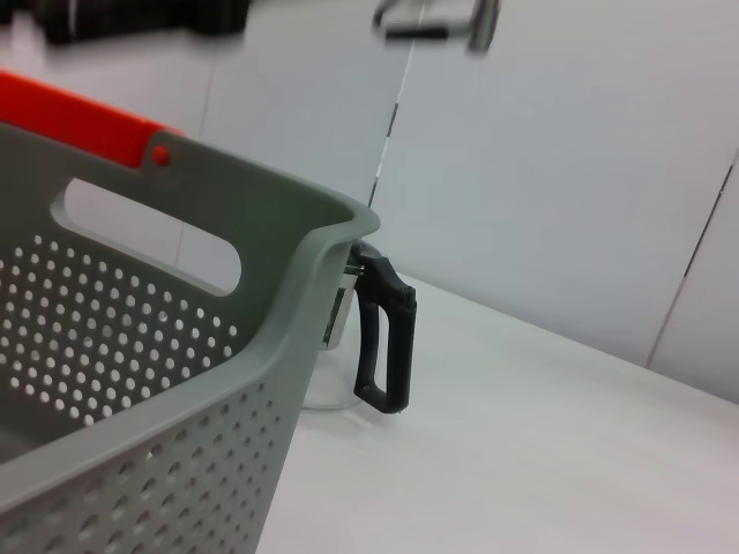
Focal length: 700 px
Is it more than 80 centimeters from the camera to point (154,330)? no
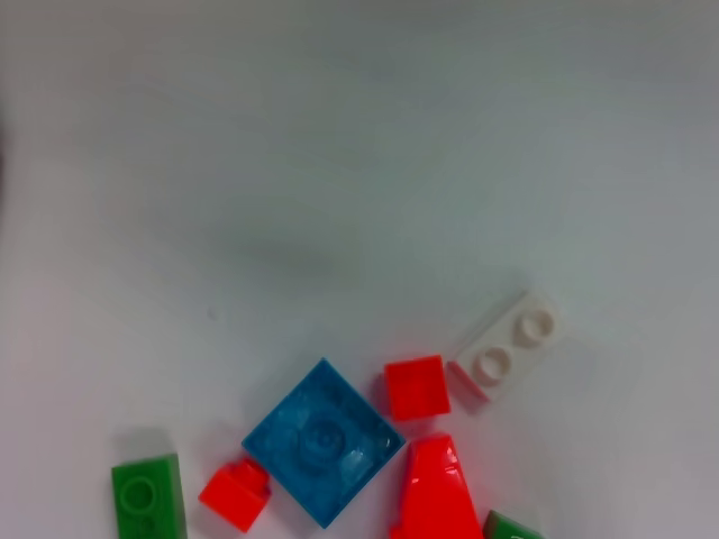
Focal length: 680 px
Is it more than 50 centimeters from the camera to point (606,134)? no
